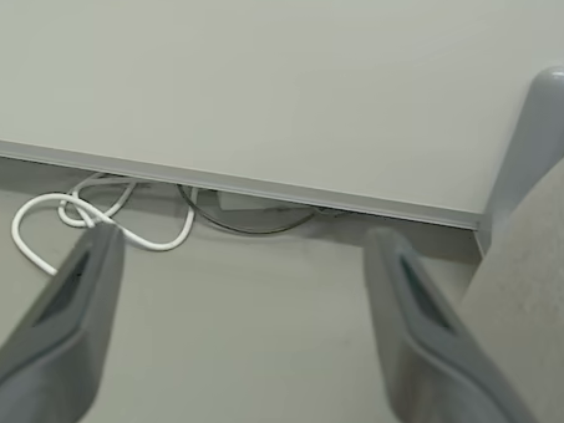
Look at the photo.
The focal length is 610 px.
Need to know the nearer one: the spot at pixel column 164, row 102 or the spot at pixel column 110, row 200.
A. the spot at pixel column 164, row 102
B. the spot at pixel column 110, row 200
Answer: A.
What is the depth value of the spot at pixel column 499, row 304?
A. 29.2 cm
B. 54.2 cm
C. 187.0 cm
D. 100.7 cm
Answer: A.
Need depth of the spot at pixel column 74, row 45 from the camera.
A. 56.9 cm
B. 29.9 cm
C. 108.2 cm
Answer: A.
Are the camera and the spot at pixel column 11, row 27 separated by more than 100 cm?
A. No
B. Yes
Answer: A.
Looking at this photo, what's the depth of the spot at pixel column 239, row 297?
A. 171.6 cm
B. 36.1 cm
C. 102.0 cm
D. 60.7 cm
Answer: D.
